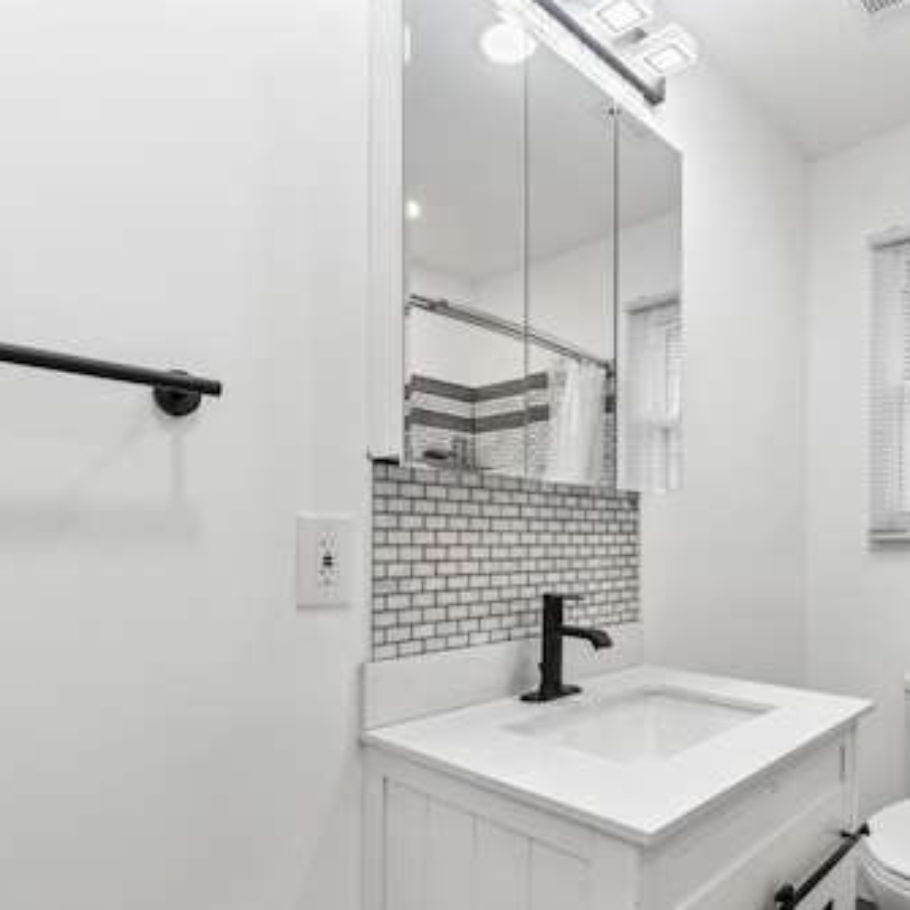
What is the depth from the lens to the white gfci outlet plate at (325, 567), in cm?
108.5
